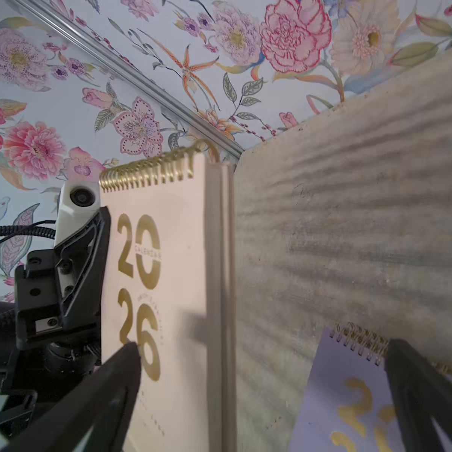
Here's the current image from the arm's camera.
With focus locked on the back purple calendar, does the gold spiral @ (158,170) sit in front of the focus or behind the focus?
In front of the focus.
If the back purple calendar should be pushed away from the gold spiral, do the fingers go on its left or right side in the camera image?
Left.
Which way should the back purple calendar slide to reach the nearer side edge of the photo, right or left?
Right.
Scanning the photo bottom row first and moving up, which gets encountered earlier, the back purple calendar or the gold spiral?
The back purple calendar.
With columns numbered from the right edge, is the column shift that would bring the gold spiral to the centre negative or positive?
Negative.
